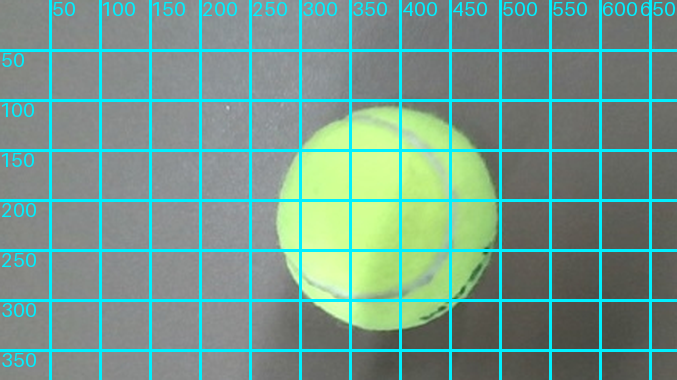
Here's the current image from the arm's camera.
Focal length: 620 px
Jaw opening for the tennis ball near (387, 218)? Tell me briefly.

Somewhere near 0.065 m.

